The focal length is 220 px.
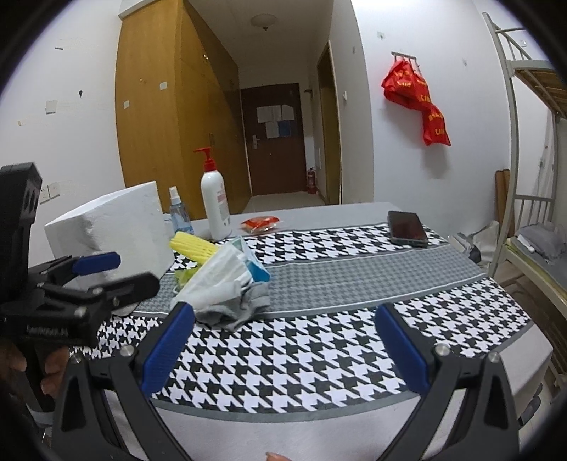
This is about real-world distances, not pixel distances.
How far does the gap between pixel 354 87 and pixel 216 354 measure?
174.5cm

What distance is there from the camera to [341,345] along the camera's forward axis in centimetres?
19.4

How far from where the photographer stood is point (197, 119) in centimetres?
153.9

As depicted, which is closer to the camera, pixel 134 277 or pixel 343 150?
pixel 134 277

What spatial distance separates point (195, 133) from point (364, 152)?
4.352 feet

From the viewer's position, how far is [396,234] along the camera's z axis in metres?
0.38

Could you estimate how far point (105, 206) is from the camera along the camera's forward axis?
21.7 cm

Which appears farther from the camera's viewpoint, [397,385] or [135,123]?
[135,123]

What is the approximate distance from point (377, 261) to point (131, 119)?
1813 mm

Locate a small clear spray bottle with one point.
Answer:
[177, 216]

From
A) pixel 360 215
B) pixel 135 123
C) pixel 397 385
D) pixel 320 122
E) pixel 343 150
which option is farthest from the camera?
pixel 320 122

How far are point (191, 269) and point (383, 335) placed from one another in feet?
0.87

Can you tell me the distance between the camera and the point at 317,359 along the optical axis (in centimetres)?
18.3

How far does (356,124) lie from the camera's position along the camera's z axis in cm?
139.7

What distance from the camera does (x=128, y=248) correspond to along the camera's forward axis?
262 millimetres

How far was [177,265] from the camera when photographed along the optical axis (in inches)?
14.80

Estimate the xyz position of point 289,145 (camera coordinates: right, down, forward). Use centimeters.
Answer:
(9.4, -170.2, 362.1)

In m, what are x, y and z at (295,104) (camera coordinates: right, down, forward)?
(0.193, -2.404, 3.284)
